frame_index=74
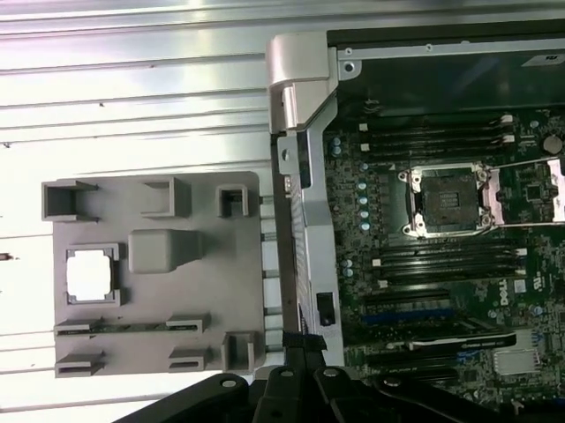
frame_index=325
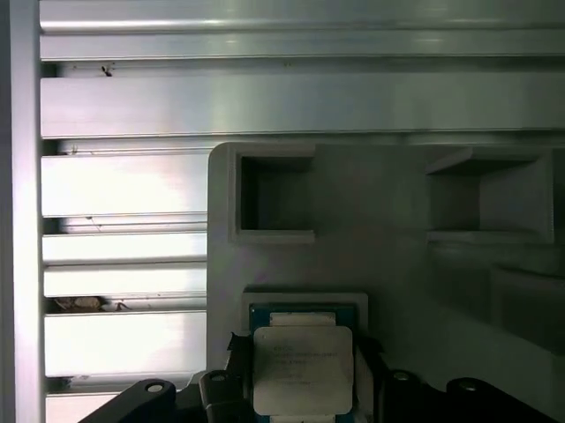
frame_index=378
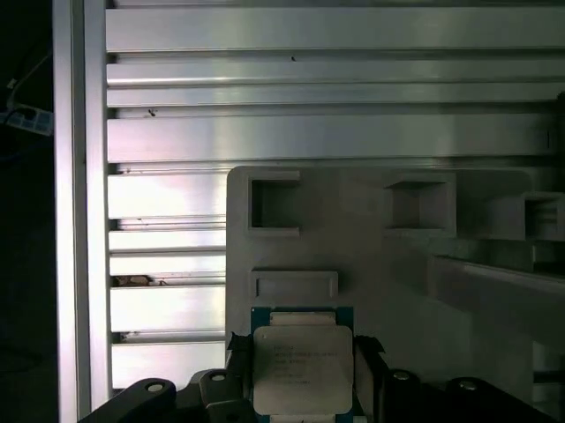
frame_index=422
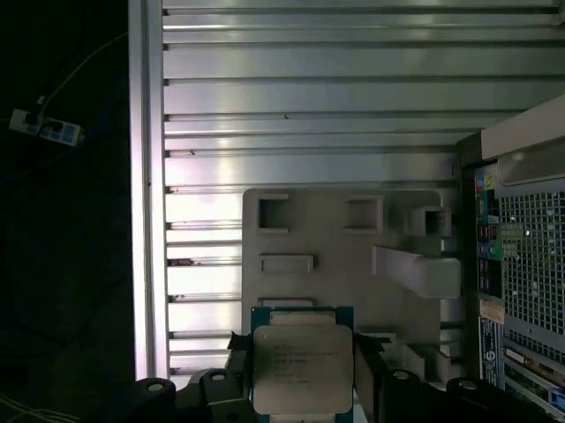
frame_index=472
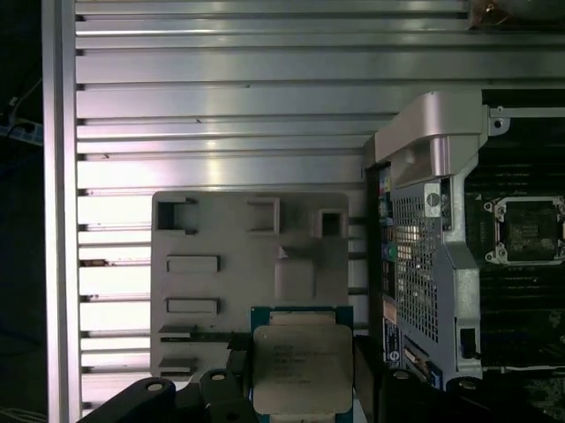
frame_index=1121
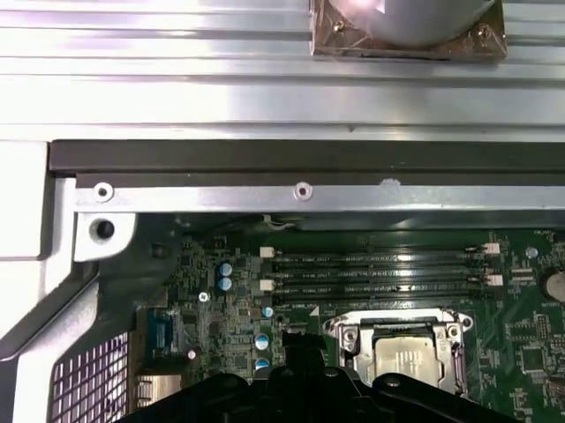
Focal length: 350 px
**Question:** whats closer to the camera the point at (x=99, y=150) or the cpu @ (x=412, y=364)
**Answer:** the point at (x=99, y=150)

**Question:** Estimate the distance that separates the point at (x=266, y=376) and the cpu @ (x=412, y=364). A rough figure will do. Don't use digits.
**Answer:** fifteen centimetres

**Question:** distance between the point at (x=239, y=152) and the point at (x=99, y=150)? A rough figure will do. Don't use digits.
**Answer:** four centimetres

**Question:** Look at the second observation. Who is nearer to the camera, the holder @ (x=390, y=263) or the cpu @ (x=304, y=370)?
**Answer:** the cpu

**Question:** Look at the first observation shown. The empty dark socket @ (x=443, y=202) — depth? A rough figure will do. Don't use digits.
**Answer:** thirty-six centimetres

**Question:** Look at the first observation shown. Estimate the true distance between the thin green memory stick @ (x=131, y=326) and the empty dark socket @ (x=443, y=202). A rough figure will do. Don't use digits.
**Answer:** thirty-five centimetres

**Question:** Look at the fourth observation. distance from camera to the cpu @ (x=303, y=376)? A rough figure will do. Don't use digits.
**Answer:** fifteen centimetres

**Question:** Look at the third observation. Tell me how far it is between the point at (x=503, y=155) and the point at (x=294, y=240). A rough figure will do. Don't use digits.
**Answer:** seventeen centimetres

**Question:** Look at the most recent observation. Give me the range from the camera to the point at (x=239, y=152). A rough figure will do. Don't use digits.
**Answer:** nine centimetres

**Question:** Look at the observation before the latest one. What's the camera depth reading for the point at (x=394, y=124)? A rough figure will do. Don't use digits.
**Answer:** twenty-nine centimetres

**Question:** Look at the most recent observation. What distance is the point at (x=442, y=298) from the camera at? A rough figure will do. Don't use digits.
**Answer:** twenty-four centimetres

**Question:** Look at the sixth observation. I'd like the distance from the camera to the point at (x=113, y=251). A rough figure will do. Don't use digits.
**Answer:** nine centimetres

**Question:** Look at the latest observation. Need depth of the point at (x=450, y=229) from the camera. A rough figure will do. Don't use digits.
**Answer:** twenty-four centimetres

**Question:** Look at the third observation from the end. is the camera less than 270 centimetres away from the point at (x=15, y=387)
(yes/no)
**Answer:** yes

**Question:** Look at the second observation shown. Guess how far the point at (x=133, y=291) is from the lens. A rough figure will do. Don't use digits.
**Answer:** eighteen centimetres

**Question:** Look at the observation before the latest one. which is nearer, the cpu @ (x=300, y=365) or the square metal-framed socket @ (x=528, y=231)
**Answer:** the cpu

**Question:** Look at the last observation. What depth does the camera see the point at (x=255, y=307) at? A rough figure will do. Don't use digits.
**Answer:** twenty-three centimetres

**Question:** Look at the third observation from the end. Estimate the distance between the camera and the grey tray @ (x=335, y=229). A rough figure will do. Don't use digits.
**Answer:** thirty-eight centimetres

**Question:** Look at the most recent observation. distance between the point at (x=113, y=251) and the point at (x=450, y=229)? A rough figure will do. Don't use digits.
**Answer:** twenty-two centimetres

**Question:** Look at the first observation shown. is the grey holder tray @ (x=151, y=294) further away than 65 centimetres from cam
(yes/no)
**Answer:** no

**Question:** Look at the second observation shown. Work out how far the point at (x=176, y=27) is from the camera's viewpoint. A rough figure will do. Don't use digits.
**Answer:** eighteen centimetres

